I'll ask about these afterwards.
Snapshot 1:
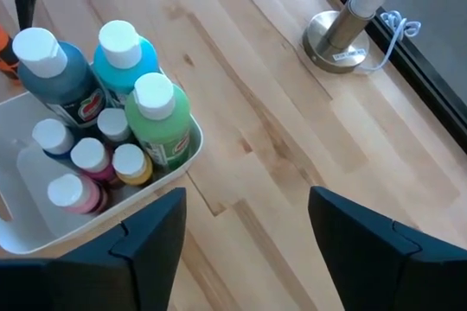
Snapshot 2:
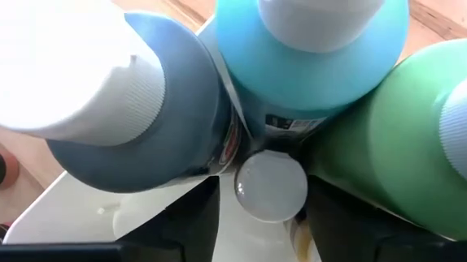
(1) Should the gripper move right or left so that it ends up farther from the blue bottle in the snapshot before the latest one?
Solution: right
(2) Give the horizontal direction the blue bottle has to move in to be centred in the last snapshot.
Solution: left
